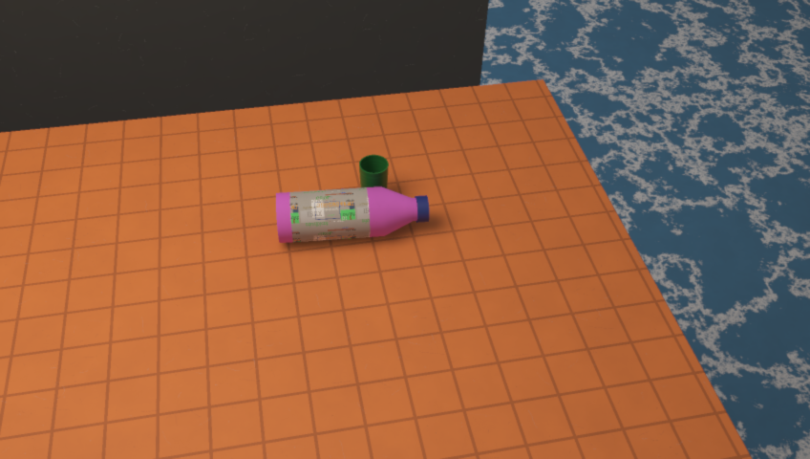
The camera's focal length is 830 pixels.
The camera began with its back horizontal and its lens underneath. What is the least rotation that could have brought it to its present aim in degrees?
45°
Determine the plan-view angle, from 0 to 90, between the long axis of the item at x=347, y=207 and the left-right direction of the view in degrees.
7°
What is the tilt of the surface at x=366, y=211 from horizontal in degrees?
45°
